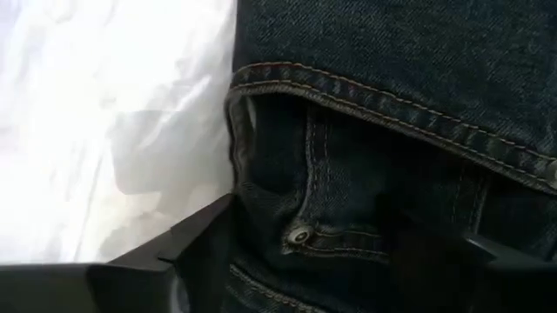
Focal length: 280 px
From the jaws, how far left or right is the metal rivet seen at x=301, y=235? Left by 0.3 cm.
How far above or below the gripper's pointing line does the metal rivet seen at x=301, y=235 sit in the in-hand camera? Down by 0.3 cm.
